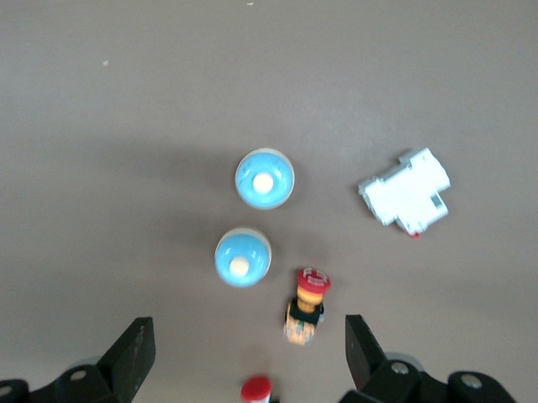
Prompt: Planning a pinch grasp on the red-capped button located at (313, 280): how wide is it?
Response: around 1.4 in

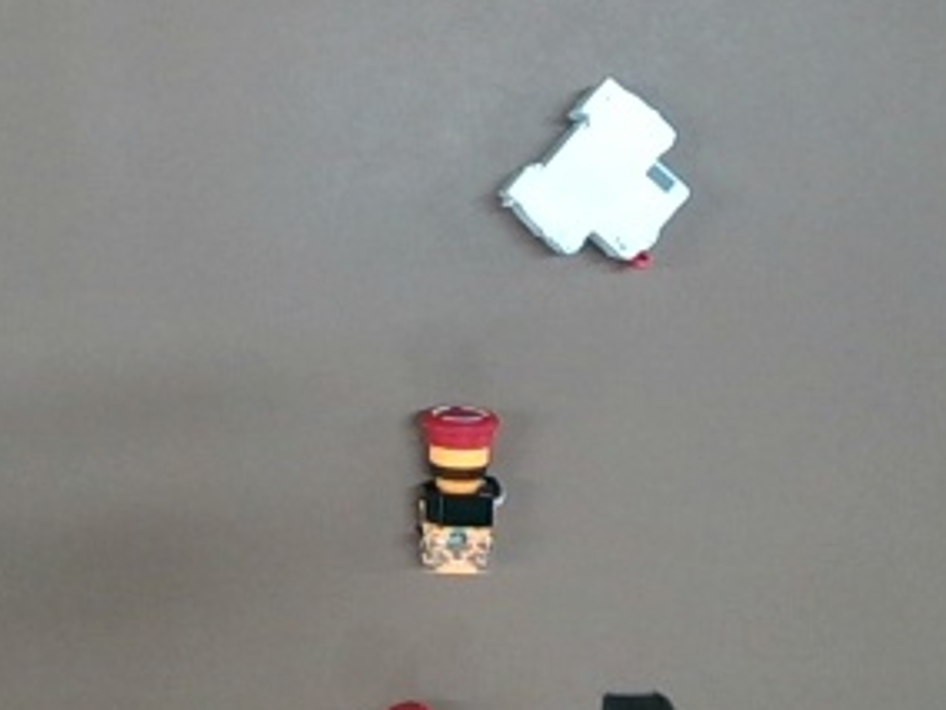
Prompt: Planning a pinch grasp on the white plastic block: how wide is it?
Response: around 3.1 in

